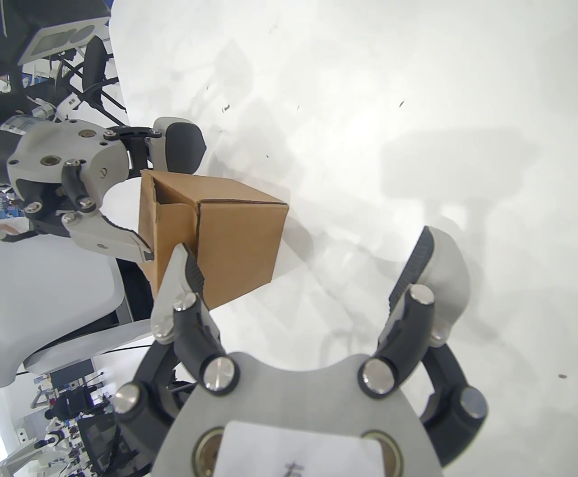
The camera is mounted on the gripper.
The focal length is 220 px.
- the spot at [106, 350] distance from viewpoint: 0.390 m
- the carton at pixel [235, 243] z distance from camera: 0.136 m
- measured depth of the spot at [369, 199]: 0.140 m
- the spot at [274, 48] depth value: 0.171 m
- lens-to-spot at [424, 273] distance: 0.075 m
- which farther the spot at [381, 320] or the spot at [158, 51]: the spot at [158, 51]
